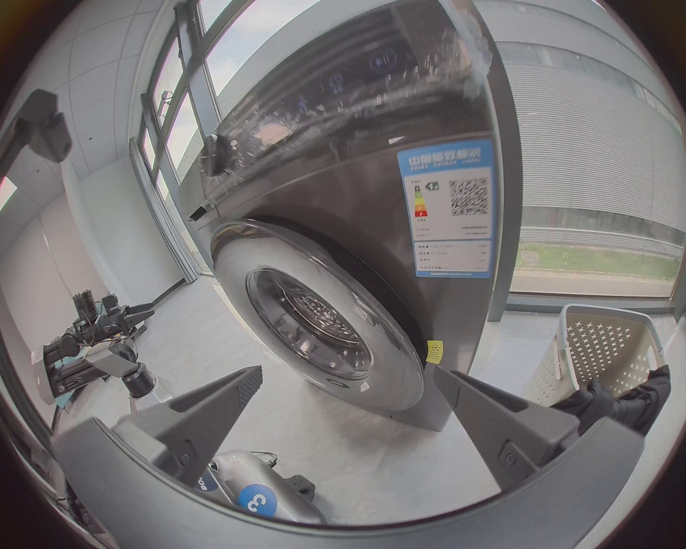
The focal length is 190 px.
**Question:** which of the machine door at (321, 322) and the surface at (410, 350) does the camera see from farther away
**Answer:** The machine door at (321, 322).

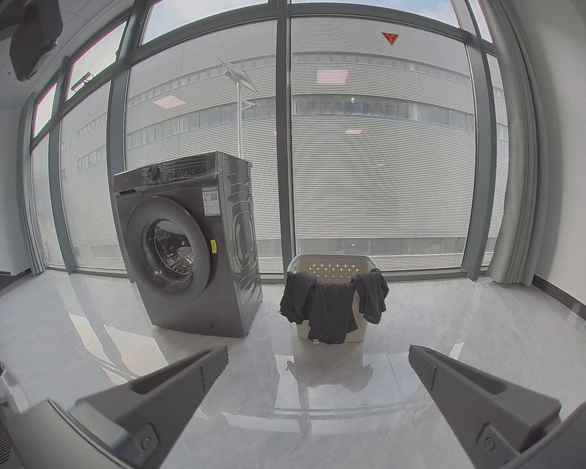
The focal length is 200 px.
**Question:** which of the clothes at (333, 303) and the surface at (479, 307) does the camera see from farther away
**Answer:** The surface at (479, 307).

